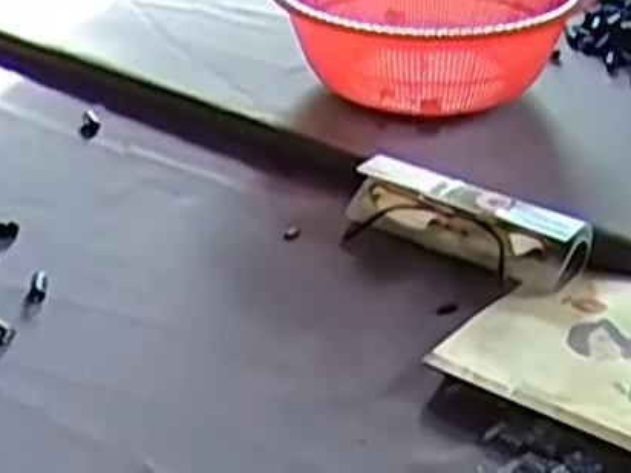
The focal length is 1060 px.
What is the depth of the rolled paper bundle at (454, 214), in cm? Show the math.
Edges: (355, 191), (588, 261)
Real size ≈ 14.8 cm
Apparent size = √((588 - 355)² + (261 - 191)²) = 243 px
Depth = focal length · real size / apparent size = 1060 · 14.8 / 243 = 64.6 cm
